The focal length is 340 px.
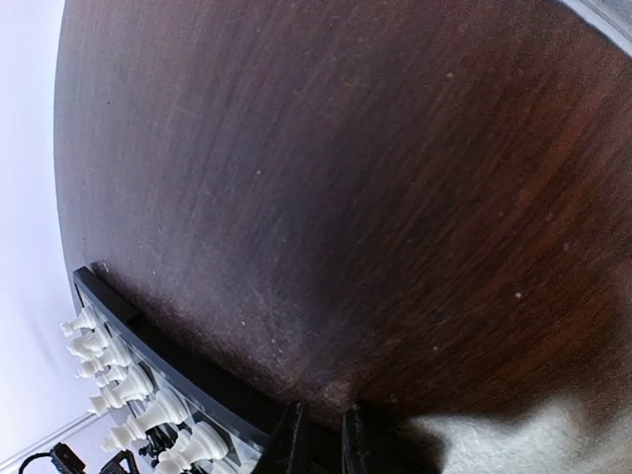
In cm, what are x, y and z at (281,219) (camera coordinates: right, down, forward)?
(-1.0, -0.4, 8.5)

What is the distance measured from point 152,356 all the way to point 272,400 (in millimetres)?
67

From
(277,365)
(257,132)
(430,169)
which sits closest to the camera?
(430,169)

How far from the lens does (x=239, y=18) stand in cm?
7.2

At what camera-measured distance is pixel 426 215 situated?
6.2 cm

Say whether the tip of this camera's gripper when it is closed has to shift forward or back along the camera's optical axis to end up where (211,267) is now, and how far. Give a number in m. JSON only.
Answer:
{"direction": "forward", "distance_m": 0.019}

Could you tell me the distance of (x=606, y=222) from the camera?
0.042 metres

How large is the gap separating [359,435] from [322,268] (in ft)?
0.143

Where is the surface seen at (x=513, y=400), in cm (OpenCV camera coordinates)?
(4.4, 3.8, 6.1)

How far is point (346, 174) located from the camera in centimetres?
7.0

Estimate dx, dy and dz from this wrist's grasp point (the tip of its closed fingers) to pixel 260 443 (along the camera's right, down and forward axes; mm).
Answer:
(-23, 19, 9)

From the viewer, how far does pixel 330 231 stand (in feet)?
0.253

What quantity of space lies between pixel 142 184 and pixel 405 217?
4.36 inches

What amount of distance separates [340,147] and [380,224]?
0.059ft

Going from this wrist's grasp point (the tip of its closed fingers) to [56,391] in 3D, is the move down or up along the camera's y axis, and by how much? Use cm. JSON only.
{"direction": "down", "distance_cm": 29.2}

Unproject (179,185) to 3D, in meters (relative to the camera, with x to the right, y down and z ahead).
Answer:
(-0.049, -0.017, 0.108)

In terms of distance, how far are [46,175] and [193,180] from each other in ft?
0.928

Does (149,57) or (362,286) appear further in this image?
(149,57)

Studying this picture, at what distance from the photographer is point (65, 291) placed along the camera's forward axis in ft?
1.246

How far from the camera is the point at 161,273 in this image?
0.457 feet

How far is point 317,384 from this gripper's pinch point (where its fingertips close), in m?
0.010

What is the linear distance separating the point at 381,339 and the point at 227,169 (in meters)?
0.061

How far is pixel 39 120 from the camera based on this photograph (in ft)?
0.705

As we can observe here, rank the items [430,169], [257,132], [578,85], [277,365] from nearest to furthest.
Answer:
1. [578,85]
2. [430,169]
3. [257,132]
4. [277,365]

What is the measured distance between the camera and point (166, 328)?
0.159 meters

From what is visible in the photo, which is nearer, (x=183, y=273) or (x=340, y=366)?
(x=340, y=366)
